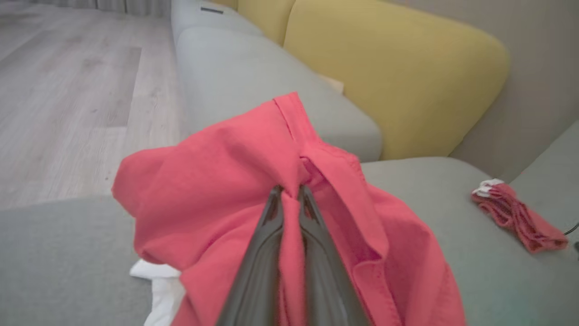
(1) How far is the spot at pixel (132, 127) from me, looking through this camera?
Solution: 97 cm
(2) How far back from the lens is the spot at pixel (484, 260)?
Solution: 33 cm
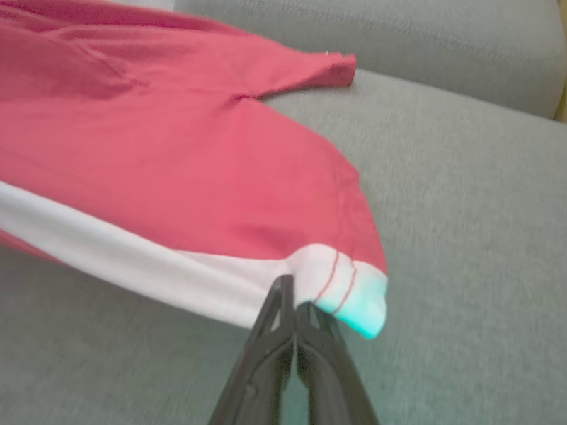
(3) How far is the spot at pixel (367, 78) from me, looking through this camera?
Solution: 31 cm
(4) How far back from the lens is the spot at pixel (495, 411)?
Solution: 14 cm
